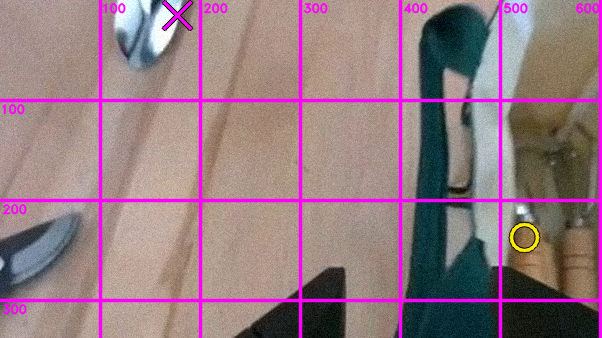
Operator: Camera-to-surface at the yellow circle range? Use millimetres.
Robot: 254
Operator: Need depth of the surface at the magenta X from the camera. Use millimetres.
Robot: 372
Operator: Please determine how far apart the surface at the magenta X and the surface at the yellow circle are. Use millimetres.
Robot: 283
